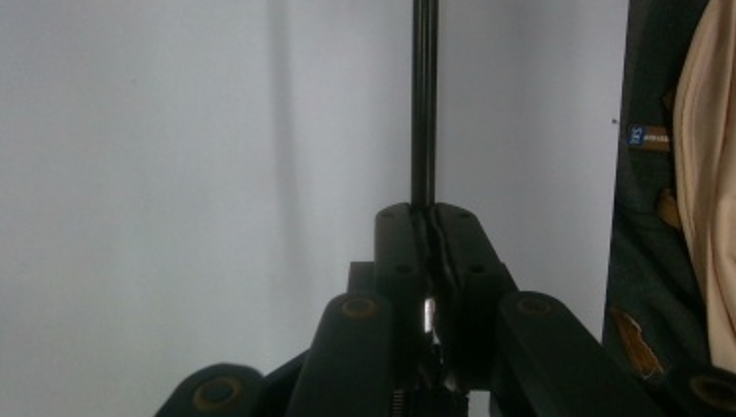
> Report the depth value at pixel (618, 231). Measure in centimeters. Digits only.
23.4
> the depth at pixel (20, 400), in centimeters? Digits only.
15.3
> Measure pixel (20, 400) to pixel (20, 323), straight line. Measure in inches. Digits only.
1.1
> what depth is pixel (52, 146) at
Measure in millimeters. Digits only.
151
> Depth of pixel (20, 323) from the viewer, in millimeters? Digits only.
152
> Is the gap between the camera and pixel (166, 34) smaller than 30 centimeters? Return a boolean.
True
